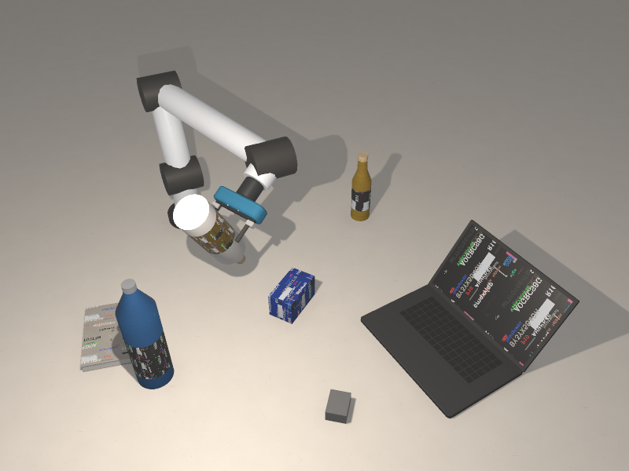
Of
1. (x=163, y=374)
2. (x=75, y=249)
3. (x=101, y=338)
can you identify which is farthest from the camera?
(x=75, y=249)

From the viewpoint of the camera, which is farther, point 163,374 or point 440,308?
point 440,308

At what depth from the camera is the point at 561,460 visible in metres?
1.247

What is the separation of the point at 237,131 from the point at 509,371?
0.903 meters

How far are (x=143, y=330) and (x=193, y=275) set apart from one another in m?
0.432

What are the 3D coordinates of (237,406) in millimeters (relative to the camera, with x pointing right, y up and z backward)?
(-177, -395, -1355)

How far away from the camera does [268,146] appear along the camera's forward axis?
57.61 inches

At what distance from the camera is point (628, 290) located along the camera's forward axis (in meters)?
1.625

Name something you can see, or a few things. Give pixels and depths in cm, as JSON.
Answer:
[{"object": "laptop", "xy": [472, 322], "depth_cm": 152.1}, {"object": "box", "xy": [292, 295], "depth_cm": 152.1}, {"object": "block", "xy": [338, 406], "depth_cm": 131.7}, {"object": "bottle", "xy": [144, 337], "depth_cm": 127.4}]

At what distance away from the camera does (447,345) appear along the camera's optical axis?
1470mm

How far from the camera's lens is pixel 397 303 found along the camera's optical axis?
1579 mm

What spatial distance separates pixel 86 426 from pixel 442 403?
80.8cm

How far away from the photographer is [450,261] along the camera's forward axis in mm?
1593

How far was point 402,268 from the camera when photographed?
5.571 ft

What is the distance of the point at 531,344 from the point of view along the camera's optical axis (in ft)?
4.600

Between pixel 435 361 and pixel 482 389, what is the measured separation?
0.127 m

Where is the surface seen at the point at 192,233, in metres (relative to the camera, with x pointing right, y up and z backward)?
(-0.275, 0.004, -1.318)

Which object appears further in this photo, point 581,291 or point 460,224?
point 460,224
